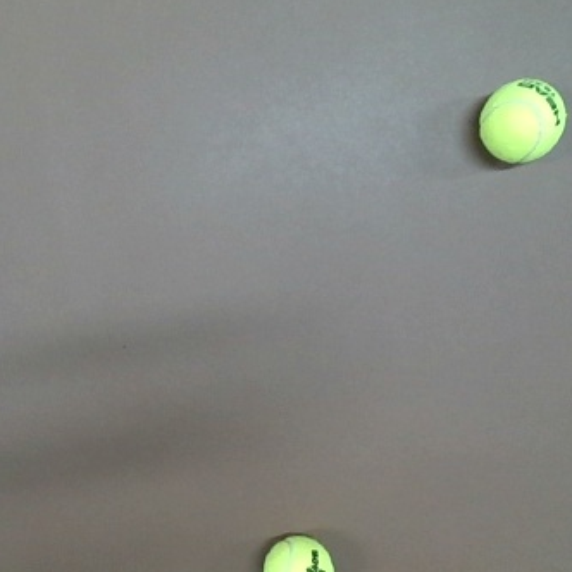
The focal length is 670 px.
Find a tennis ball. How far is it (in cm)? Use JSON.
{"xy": [522, 118], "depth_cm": 53.5}
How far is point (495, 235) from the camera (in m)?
0.61
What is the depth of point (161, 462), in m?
0.66
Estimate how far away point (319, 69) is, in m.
0.58
